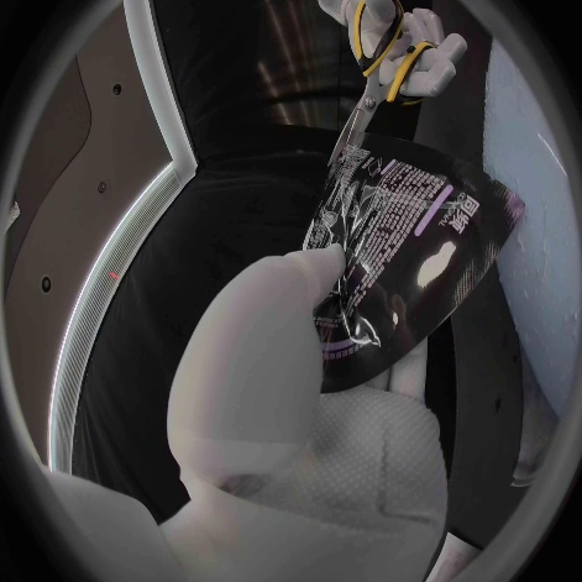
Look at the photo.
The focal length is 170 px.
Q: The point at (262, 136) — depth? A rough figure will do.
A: ~99 cm
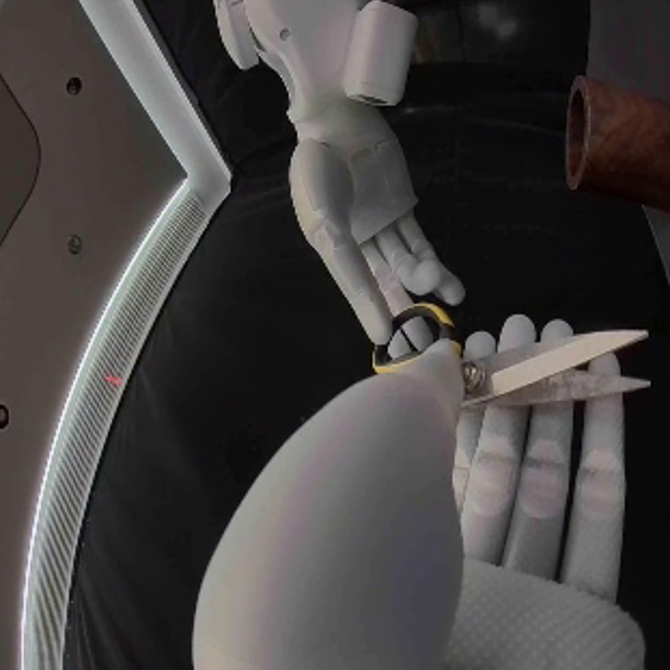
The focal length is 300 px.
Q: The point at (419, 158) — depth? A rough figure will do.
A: ~90 cm
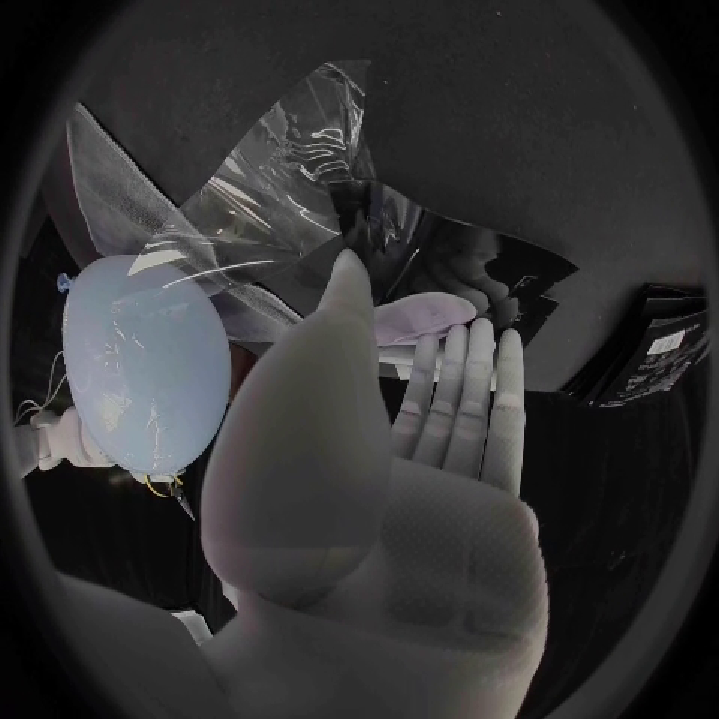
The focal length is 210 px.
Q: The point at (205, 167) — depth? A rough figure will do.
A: ~7 cm
